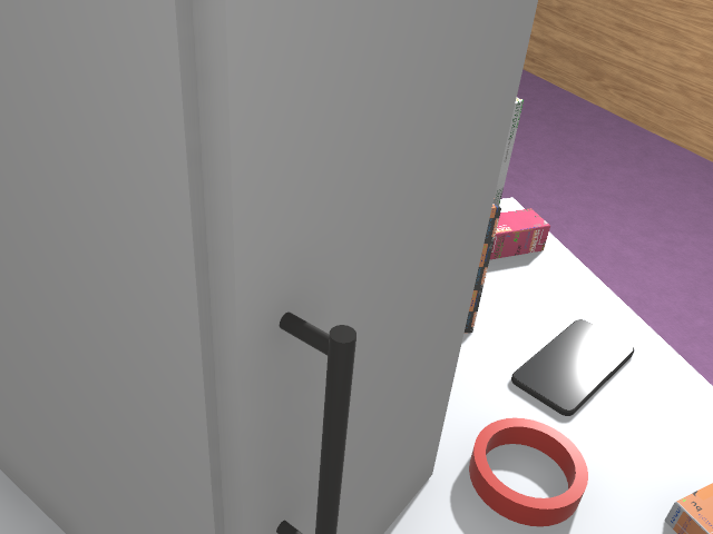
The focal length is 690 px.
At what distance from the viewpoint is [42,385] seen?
41.2cm

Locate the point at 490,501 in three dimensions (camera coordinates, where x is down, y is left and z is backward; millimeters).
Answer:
(197, -113, -586)

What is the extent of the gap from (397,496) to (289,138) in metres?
0.382

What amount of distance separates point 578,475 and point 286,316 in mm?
408

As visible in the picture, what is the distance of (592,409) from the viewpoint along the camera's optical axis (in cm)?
69.3

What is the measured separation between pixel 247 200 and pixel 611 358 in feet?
1.985

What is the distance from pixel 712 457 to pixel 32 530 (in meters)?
0.600

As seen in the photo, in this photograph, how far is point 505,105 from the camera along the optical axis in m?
0.397

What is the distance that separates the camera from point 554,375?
2.350ft

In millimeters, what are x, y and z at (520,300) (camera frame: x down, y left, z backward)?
(40, -194, -828)

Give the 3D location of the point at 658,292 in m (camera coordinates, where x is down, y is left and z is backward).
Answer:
(0.082, -0.990, -2.317)

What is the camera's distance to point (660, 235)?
8.571 feet

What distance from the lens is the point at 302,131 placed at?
0.247 m

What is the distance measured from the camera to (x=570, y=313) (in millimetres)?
817

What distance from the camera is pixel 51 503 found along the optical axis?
0.519 meters

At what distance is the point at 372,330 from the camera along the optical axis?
37.2 centimetres
